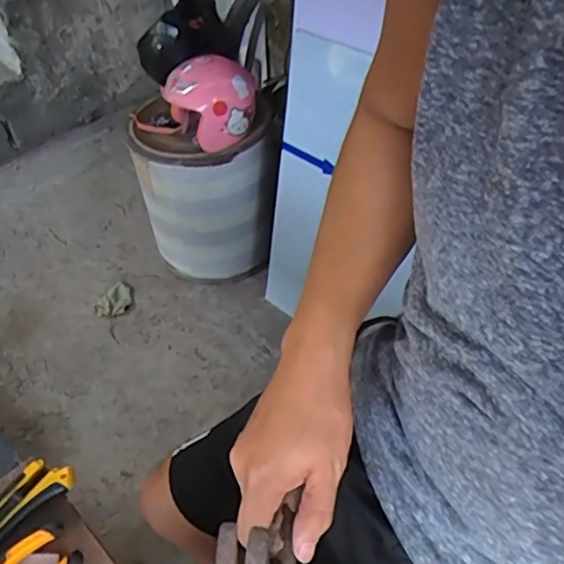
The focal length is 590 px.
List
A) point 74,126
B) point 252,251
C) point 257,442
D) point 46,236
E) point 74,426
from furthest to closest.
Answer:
point 74,126 → point 46,236 → point 252,251 → point 74,426 → point 257,442

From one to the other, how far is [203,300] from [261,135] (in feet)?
1.692

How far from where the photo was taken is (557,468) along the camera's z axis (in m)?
0.305

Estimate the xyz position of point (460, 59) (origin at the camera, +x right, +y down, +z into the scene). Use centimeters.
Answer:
(8.8, -11.0, 29.0)

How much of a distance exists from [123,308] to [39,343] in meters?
0.244

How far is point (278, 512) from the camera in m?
0.407

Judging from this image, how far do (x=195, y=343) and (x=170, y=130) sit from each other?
58.1 centimetres

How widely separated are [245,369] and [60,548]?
1.038m

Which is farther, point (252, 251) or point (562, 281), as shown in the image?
point (252, 251)

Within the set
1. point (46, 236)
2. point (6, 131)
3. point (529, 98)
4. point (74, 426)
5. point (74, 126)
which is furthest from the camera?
point (74, 126)

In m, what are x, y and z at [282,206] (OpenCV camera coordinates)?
(0.001, -0.193, 1.492)

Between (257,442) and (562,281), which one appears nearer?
(562,281)

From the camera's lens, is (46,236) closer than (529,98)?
No

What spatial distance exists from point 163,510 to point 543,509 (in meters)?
0.506

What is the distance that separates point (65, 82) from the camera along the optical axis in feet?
7.564

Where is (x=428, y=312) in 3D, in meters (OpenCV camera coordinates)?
(0.094, 0.019, 0.381)

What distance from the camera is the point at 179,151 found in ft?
4.804

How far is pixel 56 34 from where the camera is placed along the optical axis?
7.029 ft

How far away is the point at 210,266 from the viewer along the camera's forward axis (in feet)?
5.539

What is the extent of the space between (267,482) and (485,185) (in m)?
0.232

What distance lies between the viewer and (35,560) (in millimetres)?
485

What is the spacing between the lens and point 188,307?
1719 millimetres

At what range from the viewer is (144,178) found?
1.606 meters
